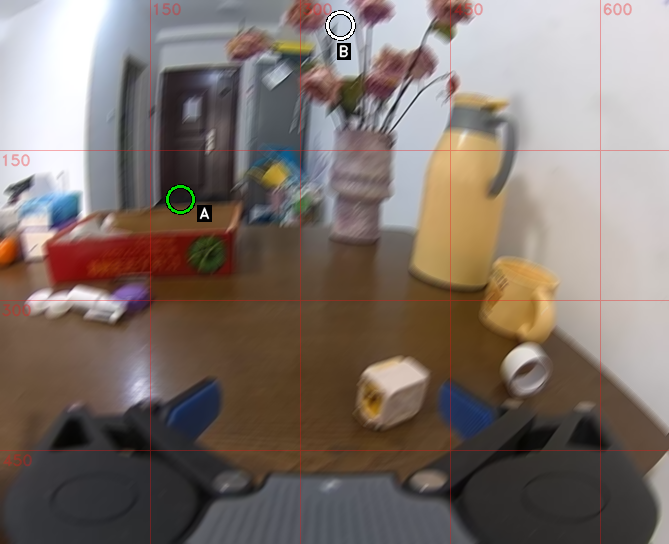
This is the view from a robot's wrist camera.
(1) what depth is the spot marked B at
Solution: The spot marked B sits about 182 cm away.
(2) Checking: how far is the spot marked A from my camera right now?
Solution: Somewhere near 181 cm.
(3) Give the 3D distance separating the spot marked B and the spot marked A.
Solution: Roughly 155 cm.
